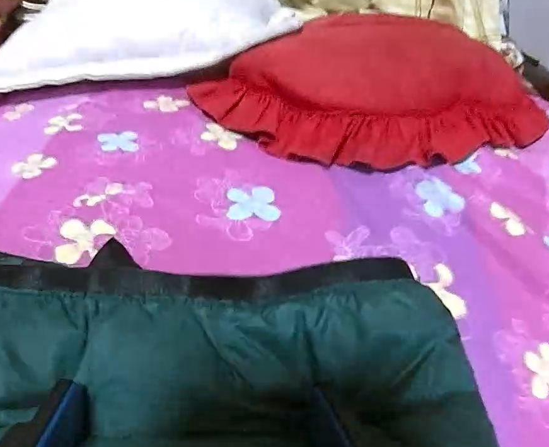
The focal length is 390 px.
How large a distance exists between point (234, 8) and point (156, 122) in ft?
0.64

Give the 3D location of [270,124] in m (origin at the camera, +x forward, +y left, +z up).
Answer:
(0.308, 0.001, 0.080)

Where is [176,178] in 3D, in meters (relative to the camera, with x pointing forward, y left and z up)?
(0.274, 0.070, 0.034)

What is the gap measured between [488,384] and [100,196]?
278 mm

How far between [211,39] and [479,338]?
13.96 inches

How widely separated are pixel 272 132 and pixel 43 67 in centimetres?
29.3

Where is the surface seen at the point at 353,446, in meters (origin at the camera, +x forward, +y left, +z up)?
(0.083, -0.022, -0.053)

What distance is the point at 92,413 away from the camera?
0.11 meters

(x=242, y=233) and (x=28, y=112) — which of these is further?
(x=28, y=112)

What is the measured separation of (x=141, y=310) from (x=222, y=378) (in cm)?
4.2

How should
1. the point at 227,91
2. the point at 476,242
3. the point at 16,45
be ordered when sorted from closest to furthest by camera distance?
the point at 476,242 → the point at 227,91 → the point at 16,45

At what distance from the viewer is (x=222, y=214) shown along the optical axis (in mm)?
249

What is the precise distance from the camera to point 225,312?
0.473 feet

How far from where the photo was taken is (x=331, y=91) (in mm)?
306

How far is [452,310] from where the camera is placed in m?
0.21

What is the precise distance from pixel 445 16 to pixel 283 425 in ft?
2.03

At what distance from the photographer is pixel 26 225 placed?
23.1 cm

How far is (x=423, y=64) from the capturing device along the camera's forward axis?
341mm

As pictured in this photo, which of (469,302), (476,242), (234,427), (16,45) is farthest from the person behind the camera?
(16,45)

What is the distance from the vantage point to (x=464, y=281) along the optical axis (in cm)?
22.7

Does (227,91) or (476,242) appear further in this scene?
(227,91)

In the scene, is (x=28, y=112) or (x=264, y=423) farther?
(x=28, y=112)

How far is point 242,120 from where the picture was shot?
0.32 metres
